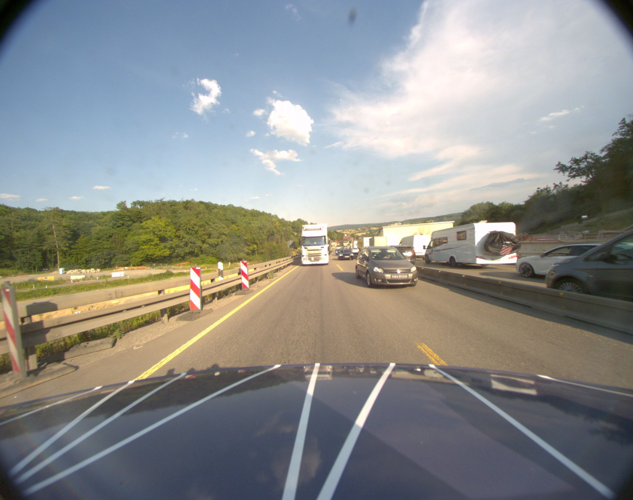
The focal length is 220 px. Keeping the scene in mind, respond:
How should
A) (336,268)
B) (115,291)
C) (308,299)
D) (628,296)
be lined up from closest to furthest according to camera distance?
(628,296)
(308,299)
(336,268)
(115,291)

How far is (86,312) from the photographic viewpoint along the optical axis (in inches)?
142

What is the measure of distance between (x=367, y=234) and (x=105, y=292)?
214ft

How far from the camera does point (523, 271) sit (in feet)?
31.4

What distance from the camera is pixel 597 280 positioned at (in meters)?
4.55

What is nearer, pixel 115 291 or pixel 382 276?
pixel 382 276

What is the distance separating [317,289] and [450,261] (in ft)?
39.6

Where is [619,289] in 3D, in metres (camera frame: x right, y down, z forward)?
(5.71, 0.70, 4.20)

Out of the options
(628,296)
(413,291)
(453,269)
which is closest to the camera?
(628,296)

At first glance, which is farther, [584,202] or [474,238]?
[584,202]

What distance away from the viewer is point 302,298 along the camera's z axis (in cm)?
767

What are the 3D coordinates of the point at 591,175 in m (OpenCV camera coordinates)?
(71.72, -20.14, 58.33)

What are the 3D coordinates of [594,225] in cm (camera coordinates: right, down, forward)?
(6014, -594, 4831)

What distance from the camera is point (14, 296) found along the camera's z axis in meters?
57.1

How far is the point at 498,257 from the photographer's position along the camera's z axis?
12129 mm

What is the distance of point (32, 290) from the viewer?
62677mm

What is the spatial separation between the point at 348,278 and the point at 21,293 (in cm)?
9511

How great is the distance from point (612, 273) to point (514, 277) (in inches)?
278

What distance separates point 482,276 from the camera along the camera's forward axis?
428 inches

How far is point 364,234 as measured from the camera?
5000 cm

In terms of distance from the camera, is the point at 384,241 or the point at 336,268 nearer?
the point at 336,268

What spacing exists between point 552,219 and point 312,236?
9208 centimetres

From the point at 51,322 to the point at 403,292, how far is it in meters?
8.36
